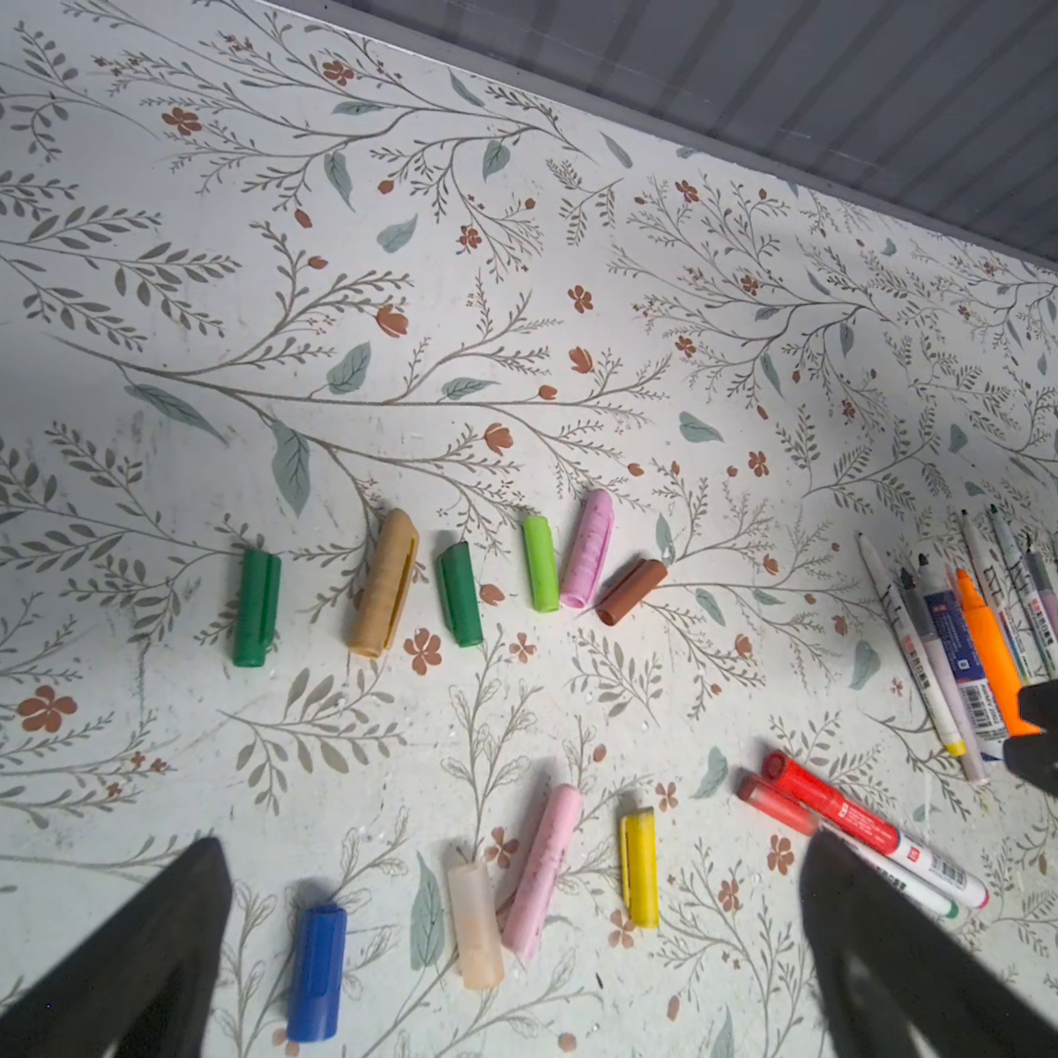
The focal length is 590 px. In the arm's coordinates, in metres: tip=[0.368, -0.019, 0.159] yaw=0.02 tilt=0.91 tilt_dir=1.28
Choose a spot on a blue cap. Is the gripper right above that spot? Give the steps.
Blue cap: at (313, 1001)
Going straight down, the gripper lands at: (361, 826)
Offset right in the image ≈ -0.013 m
Offset up in the image ≈ -0.047 m
Image right, in the arm's axes = (cos(yaw), sin(yaw)) = (cos(0.02), sin(0.02)) = (1.000, 0.020)
Image up, in the arm's axes = (-sin(yaw), cos(yaw)) = (-0.020, 1.000)
Move = offset right · image right + offset up · image up = -0.013 · (1.000, 0.020) + (-0.047) · (-0.020, 1.000) = (-0.012, -0.047) m
Target = tip + move = (0.368, -0.019) + (-0.012, -0.047) = (0.356, -0.066) m
Length of the move = √((-0.012)² + (-0.047)²) = 0.049 m
Lined up (within 0.02 m)? 0.049 ≥ 0.02, so no
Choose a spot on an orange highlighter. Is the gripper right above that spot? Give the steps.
Orange highlighter: at (978, 614)
Going straight down, the gripper lands at: (361, 826)
Offset right in the image ≈ 0.386 m
Offset up in the image ≈ 0.108 m
Image right, in the arm's axes = (cos(yaw), sin(yaw)) = (cos(0.02), sin(0.02)) = (1.000, 0.020)
Image up, in the arm's axes = (-sin(yaw), cos(yaw)) = (-0.020, 1.000)
Move = offset right · image right + offset up · image up = 0.386 · (1.000, 0.020) + 0.108 · (-0.020, 1.000) = (0.384, 0.116) m
Target = tip + move = (0.368, -0.019) + (0.384, 0.116) = (0.752, 0.097) m
Length of the move = √(0.384² + 0.116²) = 0.401 m
Lined up (within 0.02 m)? 0.401 ≥ 0.02, so no
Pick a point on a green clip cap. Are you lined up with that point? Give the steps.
Green clip cap: at (460, 604)
Going straight down, the gripper lands at: (361, 826)
Offset right in the image ≈ 0.033 m
Offset up in the image ≈ 0.079 m
Image right, in the arm's axes = (cos(yaw), sin(yaw)) = (cos(0.02), sin(0.02)) = (1.000, 0.020)
Image up, in the arm's axes = (-sin(yaw), cos(yaw)) = (-0.020, 1.000)
Move = offset right · image right + offset up · image up = 0.033 · (1.000, 0.020) + 0.079 · (-0.020, 1.000) = (0.031, 0.080) m
Target = tip + move = (0.368, -0.019) + (0.031, 0.080) = (0.399, 0.061) m
Length of the move = √(0.031² + 0.080²) = 0.086 m
Lined up (within 0.02 m)? 0.086 ≥ 0.02, so no
